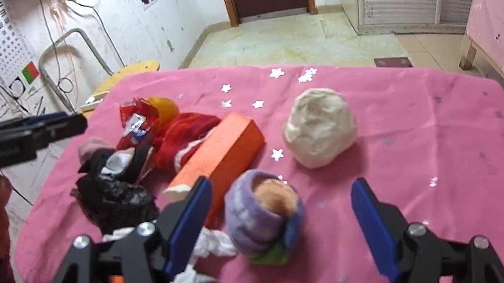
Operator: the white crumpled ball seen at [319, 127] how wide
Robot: about 5.4 centimetres
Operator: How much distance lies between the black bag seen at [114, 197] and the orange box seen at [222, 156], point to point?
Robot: about 8.9 centimetres
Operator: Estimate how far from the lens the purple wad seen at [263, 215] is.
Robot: about 11.7 centimetres
